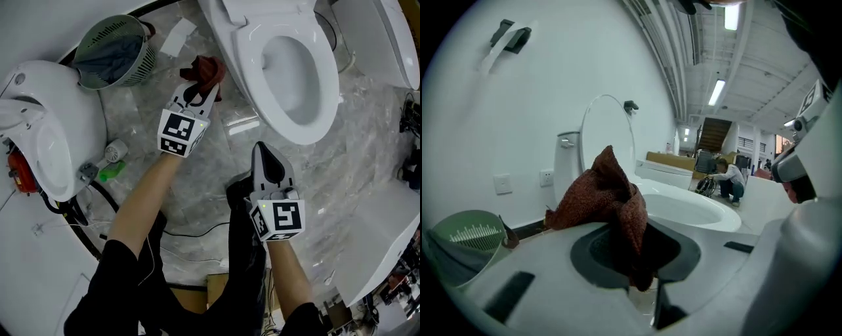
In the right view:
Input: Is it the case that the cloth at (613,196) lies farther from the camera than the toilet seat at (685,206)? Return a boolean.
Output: false
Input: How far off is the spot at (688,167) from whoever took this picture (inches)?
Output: Depth: 57.8 inches.
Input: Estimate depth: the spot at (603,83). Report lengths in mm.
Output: Looks like 664 millimeters.
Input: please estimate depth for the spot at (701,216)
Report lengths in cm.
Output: 31.9 centimeters from the camera.
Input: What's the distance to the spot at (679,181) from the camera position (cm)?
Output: I'd estimate 100.4 centimeters.
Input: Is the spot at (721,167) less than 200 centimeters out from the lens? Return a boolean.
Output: false
